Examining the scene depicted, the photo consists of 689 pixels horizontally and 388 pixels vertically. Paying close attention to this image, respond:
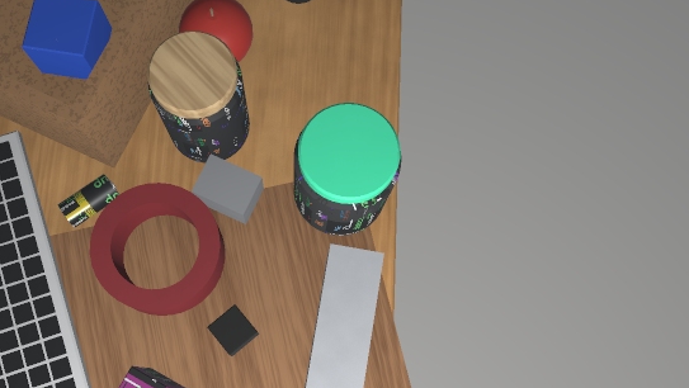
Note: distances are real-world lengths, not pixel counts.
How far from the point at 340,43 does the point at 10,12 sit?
1.077ft

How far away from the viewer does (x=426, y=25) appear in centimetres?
176.3

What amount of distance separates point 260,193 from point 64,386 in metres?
0.243

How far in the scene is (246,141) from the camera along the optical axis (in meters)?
0.692

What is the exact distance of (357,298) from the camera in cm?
59.9

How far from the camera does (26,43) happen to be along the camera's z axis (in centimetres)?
63.8

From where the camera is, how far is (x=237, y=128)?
0.636 m

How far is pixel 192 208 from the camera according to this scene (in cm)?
62.2

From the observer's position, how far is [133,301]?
598mm

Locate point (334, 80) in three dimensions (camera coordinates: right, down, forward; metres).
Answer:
(-0.011, -0.111, 0.714)

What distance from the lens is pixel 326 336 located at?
589 mm

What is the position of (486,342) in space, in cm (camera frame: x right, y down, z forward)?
(30.7, 32.4, 157.8)

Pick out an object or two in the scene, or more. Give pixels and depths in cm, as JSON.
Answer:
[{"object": "block", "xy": [229, 188], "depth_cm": 63.8}, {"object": "keyboard", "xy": [0, 346], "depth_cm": 61.0}]
